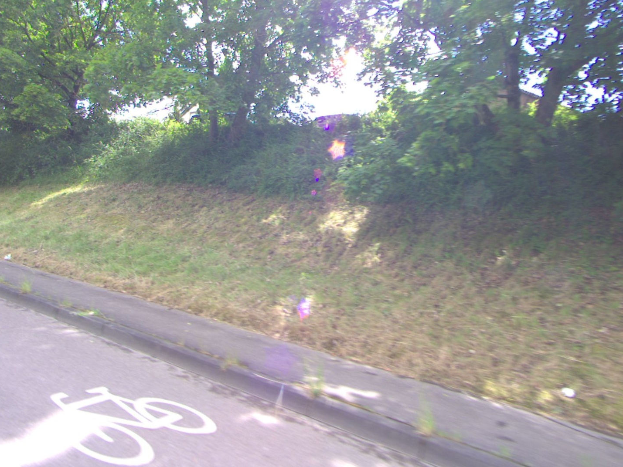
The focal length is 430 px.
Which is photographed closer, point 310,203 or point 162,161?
point 310,203

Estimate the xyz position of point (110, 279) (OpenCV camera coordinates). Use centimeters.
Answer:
(-377, 83, 802)

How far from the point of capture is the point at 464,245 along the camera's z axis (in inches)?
318

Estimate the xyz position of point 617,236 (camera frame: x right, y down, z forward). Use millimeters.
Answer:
(5358, 57, 7650)

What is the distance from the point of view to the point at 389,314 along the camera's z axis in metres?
6.17

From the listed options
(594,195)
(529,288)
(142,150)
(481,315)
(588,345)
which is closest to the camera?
(588,345)

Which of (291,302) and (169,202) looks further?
(169,202)

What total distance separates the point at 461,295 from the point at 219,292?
3833 mm

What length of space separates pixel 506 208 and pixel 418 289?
349 cm

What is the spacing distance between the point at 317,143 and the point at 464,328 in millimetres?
8724

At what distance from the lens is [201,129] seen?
17.0 metres

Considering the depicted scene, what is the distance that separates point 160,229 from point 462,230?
23.2 ft

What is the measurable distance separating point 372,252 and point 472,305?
8.18 feet

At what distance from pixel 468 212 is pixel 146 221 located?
7.92m

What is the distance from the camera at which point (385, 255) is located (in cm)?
820

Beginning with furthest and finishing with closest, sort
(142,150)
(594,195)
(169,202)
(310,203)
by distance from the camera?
(142,150), (169,202), (310,203), (594,195)

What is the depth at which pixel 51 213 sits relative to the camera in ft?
41.2

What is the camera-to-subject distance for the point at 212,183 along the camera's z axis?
44.2 feet

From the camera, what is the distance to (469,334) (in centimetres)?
540

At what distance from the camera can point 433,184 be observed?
32.7ft

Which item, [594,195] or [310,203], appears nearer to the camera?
[594,195]

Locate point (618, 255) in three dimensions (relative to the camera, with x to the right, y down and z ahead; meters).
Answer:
(5.01, 0.34, 7.11)

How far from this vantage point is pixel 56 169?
55.4ft
